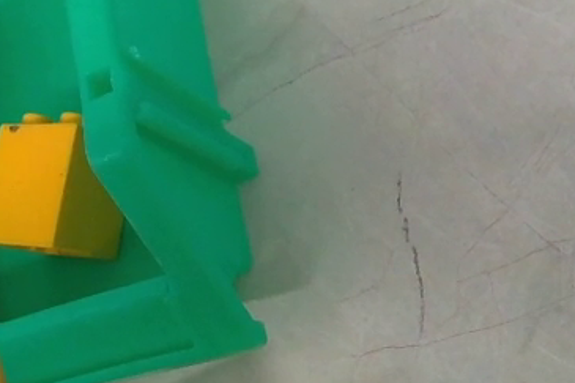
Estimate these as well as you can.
To place the yellow lego at x=46, y=191 at the green bin at x=140, y=120, the robot would have to move it horizontally to the right in the image.
For the yellow lego at x=46, y=191 versus the green bin at x=140, y=120 in the camera frame, the vertical direction is down.
